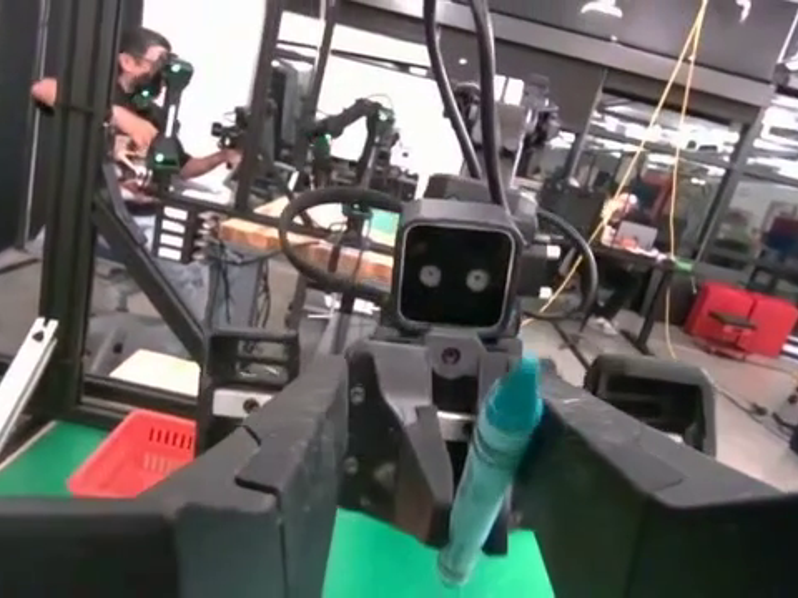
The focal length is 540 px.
sideways and vertical correction to aim the gripper at the crayon?
Answer:
Right by 8 mm and down by 6 mm
